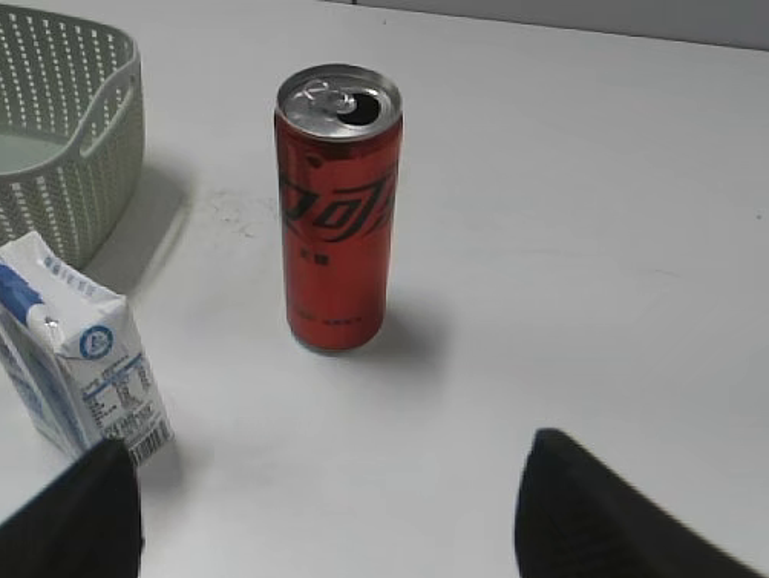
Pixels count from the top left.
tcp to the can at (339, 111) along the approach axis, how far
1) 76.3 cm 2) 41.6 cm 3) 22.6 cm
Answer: 3
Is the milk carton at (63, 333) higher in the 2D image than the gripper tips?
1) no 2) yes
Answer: 2
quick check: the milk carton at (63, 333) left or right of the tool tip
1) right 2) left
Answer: 2
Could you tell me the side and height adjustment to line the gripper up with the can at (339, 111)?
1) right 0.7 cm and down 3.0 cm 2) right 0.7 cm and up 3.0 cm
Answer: 2
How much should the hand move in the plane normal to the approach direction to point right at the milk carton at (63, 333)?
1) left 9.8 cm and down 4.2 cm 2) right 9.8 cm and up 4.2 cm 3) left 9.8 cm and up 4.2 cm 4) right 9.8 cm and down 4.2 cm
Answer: 1
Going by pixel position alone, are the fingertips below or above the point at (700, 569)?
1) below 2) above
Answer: 2
